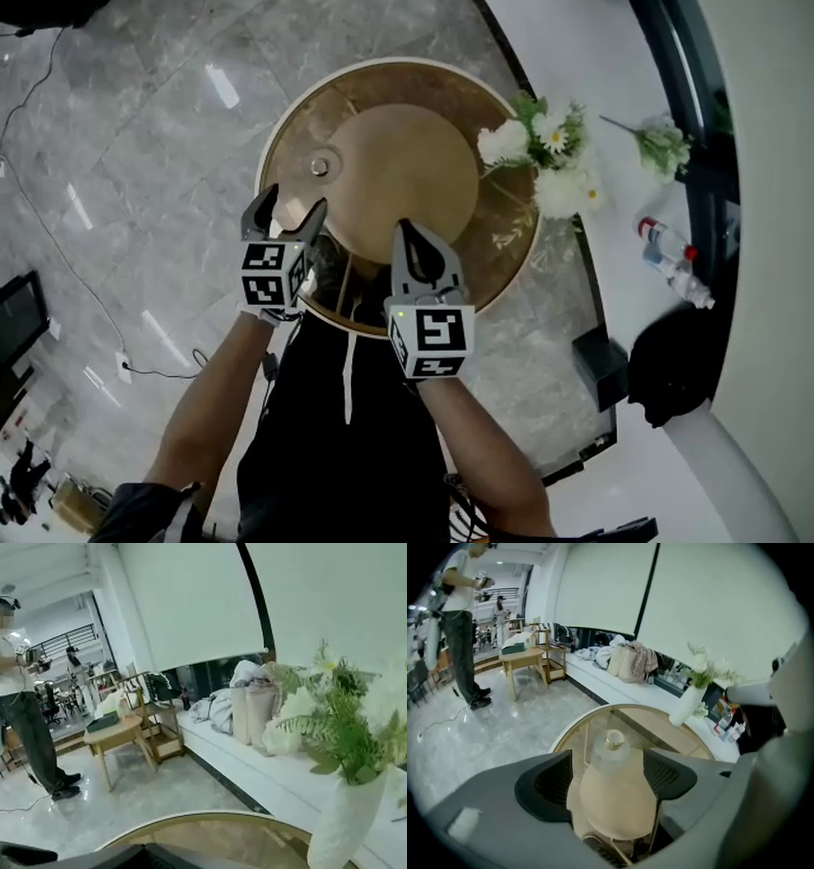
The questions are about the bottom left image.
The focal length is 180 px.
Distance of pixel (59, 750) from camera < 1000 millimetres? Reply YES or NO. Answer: NO
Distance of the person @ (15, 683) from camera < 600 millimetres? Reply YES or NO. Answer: NO
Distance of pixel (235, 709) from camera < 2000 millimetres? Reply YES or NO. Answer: YES
